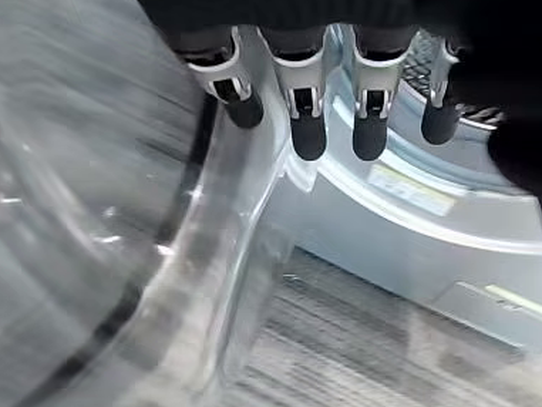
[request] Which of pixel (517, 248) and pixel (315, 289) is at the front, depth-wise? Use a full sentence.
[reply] When pixel (517, 248) and pixel (315, 289) are compared by distance to the camera, the closer is pixel (517, 248).
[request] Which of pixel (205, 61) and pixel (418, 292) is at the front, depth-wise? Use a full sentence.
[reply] When pixel (205, 61) and pixel (418, 292) are compared by distance to the camera, the closer is pixel (205, 61).
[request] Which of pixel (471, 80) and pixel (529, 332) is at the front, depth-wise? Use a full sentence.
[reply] When pixel (471, 80) and pixel (529, 332) are compared by distance to the camera, the closer is pixel (471, 80).
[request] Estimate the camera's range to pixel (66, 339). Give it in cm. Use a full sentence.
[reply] From the viewpoint of this photo, pixel (66, 339) is 27.1 centimeters away.
